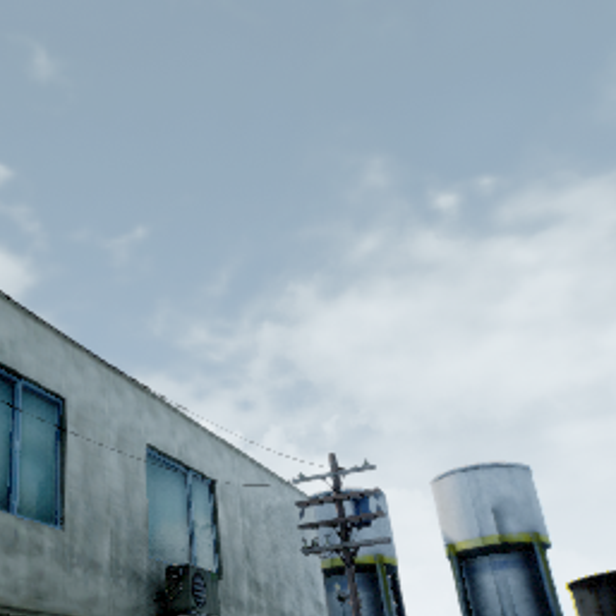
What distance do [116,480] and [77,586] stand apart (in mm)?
2470

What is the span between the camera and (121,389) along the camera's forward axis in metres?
15.3

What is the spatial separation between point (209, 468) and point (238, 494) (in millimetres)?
1741

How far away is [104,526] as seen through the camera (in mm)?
13334

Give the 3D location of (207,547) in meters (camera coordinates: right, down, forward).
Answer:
(-2.47, 5.65, 17.65)

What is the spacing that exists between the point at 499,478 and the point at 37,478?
2484cm

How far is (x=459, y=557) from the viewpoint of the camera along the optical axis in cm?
3299

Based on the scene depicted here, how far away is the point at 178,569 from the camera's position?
14426mm

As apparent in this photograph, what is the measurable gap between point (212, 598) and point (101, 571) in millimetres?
3019

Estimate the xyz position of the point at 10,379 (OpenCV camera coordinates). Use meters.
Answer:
(-5.01, 1.22, 12.09)

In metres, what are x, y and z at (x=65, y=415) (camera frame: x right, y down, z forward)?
(-4.39, 1.96, 13.11)

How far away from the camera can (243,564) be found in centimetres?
1899

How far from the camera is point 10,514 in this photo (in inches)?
439

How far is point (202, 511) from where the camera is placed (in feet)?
58.8

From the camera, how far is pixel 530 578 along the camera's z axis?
32.1 metres

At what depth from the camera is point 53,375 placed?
1308 centimetres
